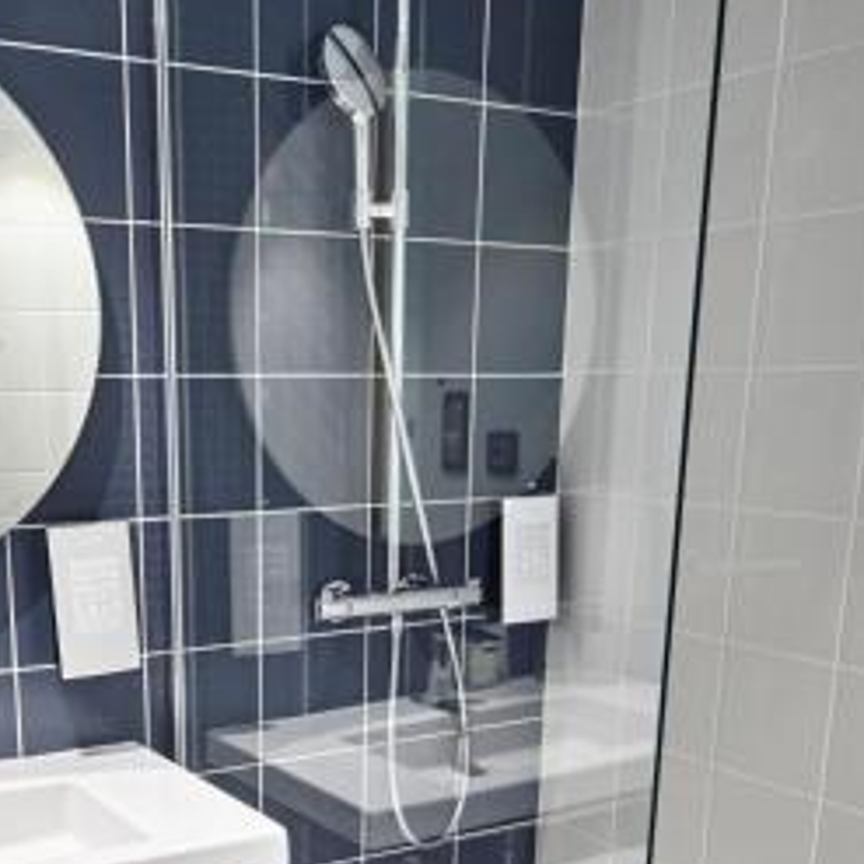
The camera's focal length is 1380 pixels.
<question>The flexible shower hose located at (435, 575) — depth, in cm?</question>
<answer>The distance between the lens and the flexible shower hose located at (435, 575) is 184.9 cm.</answer>
